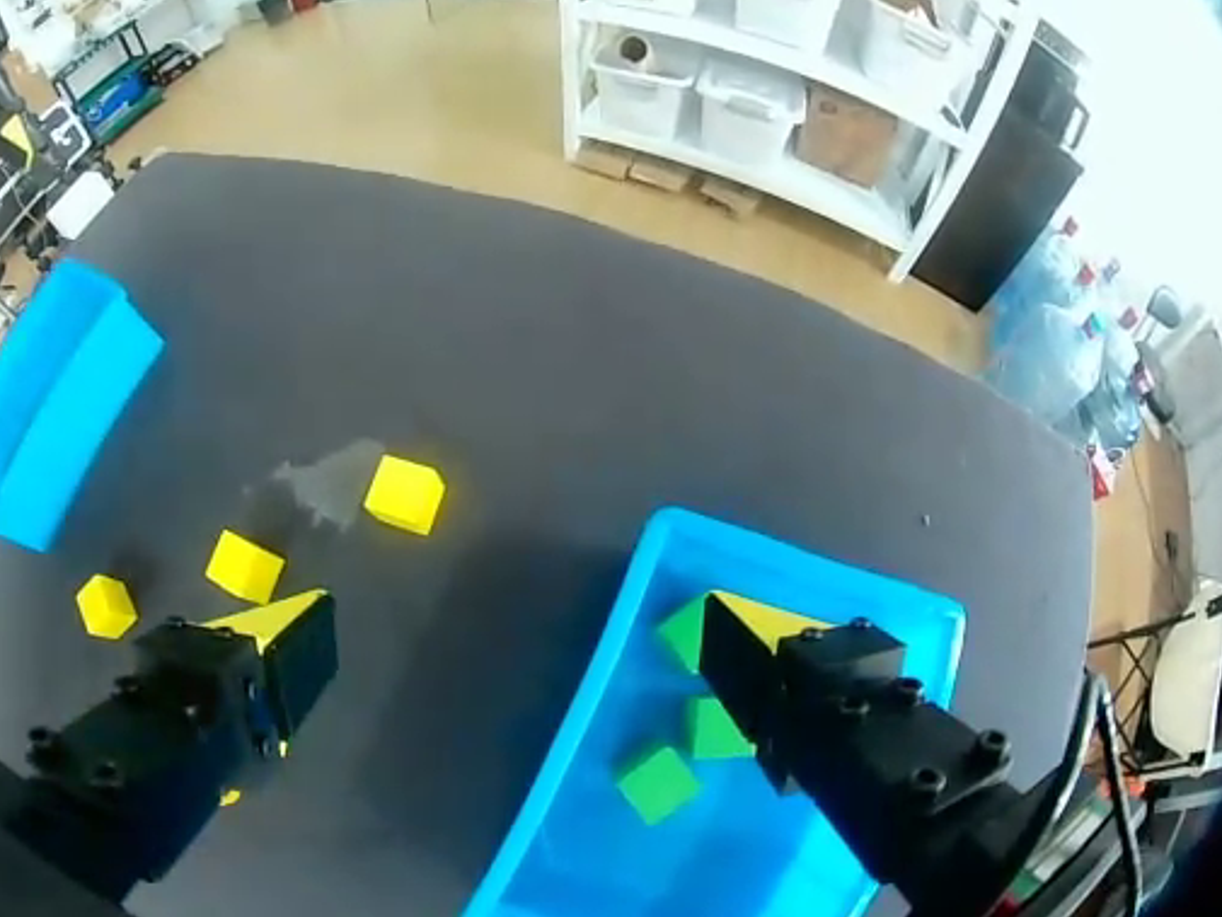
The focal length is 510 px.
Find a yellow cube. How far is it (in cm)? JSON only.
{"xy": [405, 497], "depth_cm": 25.2}
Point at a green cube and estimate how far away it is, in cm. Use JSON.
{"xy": [656, 782], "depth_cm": 17.9}
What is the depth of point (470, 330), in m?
0.330
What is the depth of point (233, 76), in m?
2.183
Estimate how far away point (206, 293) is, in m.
0.366
